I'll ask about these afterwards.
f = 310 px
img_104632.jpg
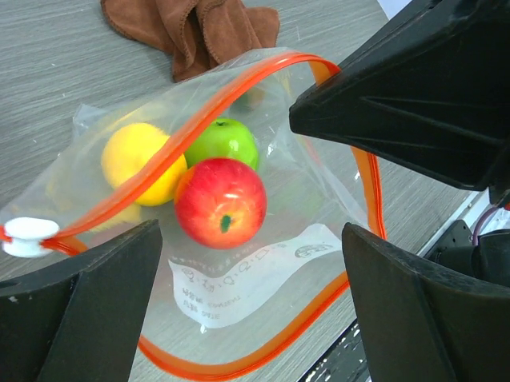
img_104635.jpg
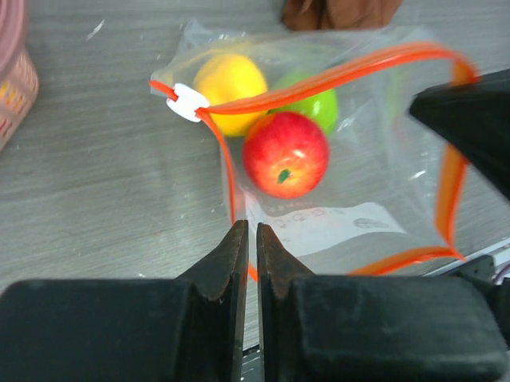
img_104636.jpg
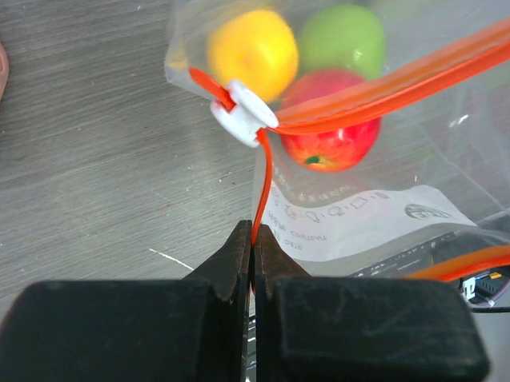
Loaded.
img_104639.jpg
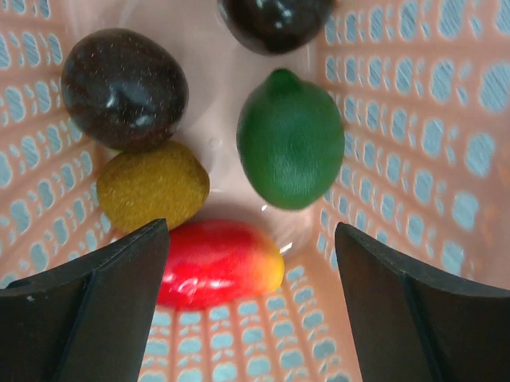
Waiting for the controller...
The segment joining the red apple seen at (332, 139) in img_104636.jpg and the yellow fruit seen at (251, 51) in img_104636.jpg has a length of 8.5 cm.
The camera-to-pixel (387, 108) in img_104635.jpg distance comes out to 44.0 cm.
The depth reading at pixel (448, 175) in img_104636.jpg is 41.2 cm.
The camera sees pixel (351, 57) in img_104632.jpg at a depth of 12.2 cm.
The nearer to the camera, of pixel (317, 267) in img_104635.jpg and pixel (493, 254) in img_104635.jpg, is pixel (317, 267) in img_104635.jpg.
